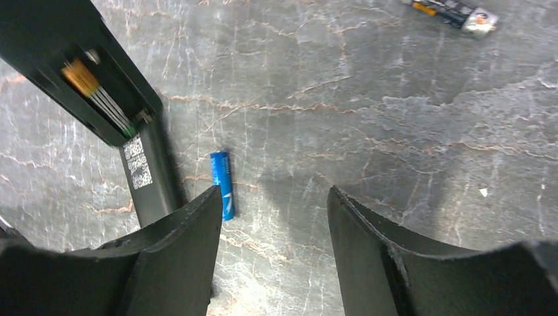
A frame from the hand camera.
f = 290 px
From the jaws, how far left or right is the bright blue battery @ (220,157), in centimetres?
left: 3.4
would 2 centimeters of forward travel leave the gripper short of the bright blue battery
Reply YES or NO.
YES.
